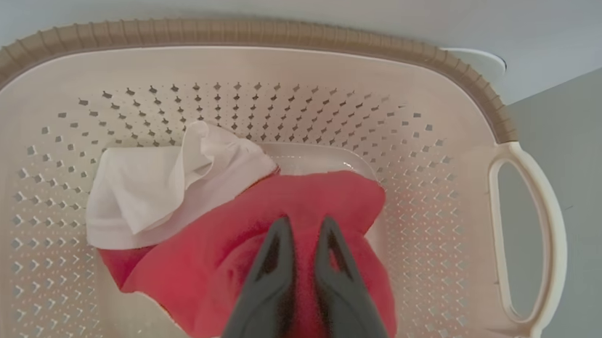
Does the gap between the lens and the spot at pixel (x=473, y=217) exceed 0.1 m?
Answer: Yes.
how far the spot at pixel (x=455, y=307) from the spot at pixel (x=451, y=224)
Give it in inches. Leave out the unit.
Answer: 1.8
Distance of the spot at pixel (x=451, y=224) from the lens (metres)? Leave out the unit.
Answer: 0.197
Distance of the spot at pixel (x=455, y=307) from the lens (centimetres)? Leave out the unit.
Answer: 18.8
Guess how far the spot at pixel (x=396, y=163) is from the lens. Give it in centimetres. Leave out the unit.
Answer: 23.3
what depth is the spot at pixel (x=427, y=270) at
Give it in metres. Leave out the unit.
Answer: 0.209
